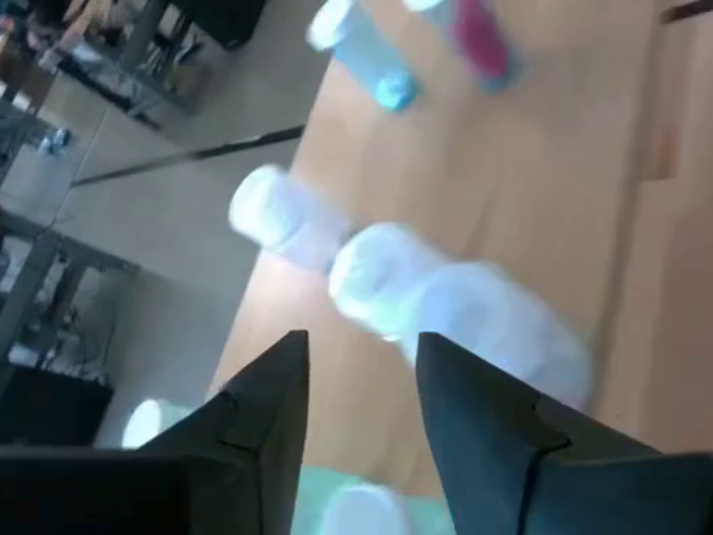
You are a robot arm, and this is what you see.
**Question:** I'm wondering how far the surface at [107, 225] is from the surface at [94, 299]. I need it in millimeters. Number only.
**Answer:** 767

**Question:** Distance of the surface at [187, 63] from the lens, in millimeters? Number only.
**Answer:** 3616

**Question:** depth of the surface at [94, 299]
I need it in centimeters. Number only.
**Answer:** 288.4

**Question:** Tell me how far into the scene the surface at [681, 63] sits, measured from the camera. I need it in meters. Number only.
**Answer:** 0.327

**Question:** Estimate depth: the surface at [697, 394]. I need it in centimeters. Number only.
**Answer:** 25.3

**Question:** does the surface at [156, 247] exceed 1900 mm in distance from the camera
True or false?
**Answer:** True

